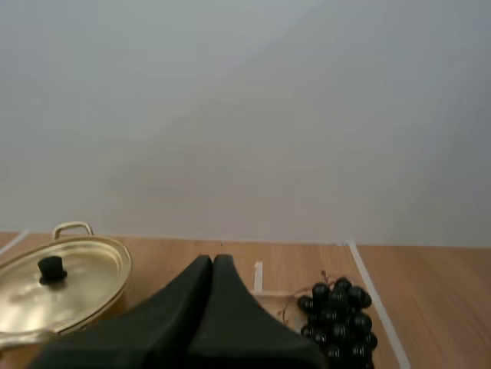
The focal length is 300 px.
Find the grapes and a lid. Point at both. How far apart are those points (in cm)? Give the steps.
Grapes: pixel (337, 319), depth ≈ 31.3 cm
Lid: pixel (69, 288), depth ≈ 32.8 cm
Gap across the image ≈ 29.3 cm
Depth gap = 32.8 - 31.3 = 1.5 cm
Distance = √(gap across the image² + depth gap²) = √(29.3² + 1.5²) = 29.3 cm
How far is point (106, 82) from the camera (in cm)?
43.6
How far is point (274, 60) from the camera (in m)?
0.41
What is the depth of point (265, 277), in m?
0.45
